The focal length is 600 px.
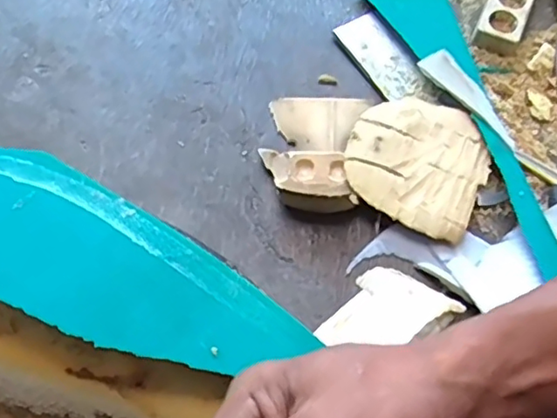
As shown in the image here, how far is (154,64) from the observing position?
76.8 centimetres

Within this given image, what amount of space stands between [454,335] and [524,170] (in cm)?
51.6

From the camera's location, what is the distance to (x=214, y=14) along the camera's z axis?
80.0 cm

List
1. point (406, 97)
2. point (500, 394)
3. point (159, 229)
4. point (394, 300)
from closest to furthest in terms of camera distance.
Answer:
point (500, 394) → point (159, 229) → point (394, 300) → point (406, 97)

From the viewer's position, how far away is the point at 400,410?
0.210 meters

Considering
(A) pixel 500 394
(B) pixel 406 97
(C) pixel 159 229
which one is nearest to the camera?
(A) pixel 500 394

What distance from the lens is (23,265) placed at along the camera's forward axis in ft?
1.047

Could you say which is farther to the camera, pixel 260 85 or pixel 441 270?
pixel 260 85

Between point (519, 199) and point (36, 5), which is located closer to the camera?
point (519, 199)

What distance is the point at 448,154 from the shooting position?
2.291 ft

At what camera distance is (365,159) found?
2.247 feet

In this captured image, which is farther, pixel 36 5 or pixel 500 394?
pixel 36 5

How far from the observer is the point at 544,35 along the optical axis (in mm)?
793

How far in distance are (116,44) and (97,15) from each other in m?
0.055

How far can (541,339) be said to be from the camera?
0.851 ft

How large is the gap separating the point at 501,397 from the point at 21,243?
0.832 feet

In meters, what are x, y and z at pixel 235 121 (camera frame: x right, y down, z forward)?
(-0.053, -0.108, 0.739)

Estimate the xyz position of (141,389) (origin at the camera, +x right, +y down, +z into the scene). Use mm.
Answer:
(-77, 102, 334)

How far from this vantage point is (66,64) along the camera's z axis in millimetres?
759

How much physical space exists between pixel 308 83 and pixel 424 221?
0.235 metres

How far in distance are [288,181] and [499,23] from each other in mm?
350

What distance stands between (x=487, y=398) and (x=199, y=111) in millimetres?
569

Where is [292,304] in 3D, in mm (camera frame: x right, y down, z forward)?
(15, 104, 643)
